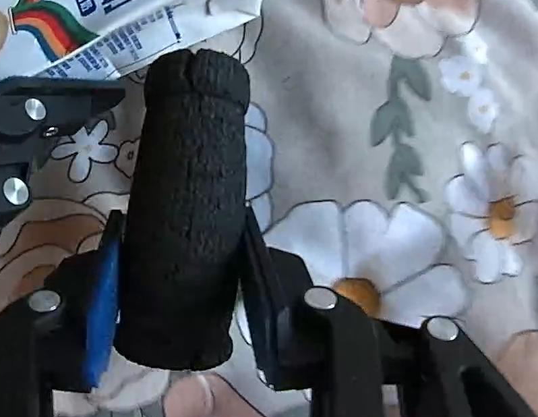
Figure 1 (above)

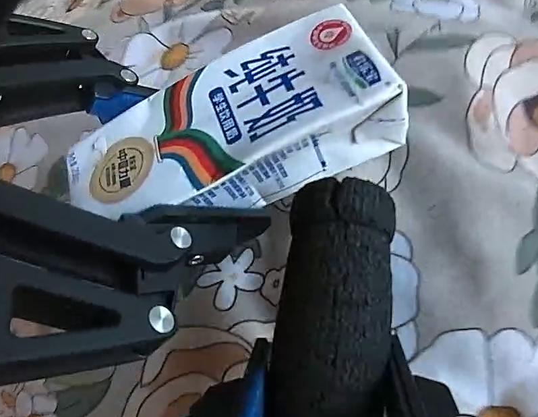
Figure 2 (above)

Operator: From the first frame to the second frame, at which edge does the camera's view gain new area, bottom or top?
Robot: top
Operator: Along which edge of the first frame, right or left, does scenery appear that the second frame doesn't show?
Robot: right
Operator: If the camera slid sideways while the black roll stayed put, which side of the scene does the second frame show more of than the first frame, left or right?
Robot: left
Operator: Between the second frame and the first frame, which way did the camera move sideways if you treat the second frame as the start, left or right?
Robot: right
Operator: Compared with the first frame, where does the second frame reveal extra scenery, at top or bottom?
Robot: top
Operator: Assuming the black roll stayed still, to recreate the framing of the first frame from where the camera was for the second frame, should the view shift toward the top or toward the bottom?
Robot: toward the bottom
